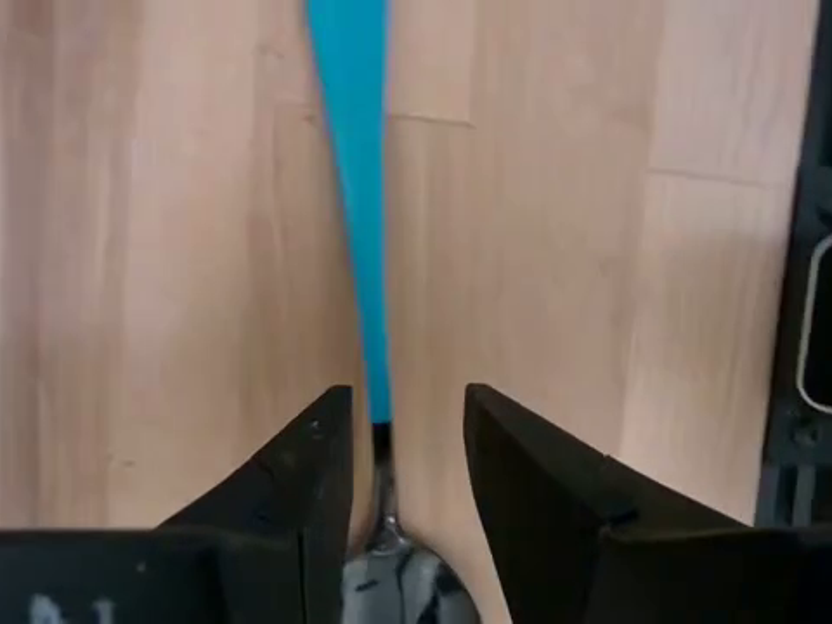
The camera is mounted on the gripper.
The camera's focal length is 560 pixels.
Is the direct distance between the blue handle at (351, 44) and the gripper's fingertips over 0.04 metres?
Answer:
Yes.
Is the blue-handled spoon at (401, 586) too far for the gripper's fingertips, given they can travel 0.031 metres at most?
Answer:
Yes.
